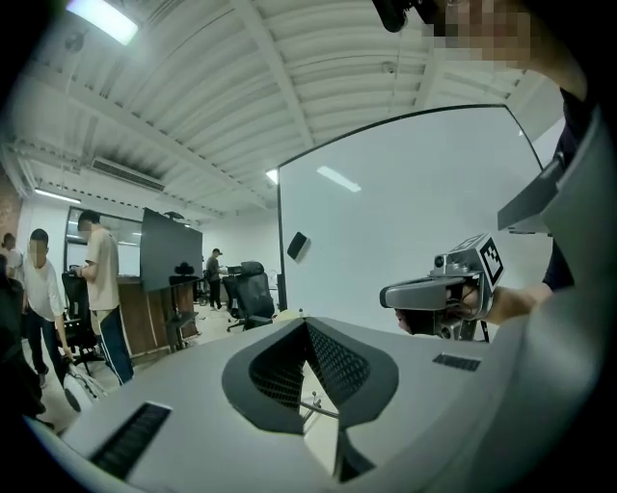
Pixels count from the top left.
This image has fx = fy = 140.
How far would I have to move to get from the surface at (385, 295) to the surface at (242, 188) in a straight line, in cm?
~352.0 centimeters
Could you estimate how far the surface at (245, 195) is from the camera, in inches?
I'd say 126.2 inches.
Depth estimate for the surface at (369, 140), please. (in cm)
It's roughly 48.4 centimeters from the lens.
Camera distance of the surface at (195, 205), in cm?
Approximately 361.0 centimeters.
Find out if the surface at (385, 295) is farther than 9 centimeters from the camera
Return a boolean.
True
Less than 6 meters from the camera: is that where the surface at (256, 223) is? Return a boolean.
True
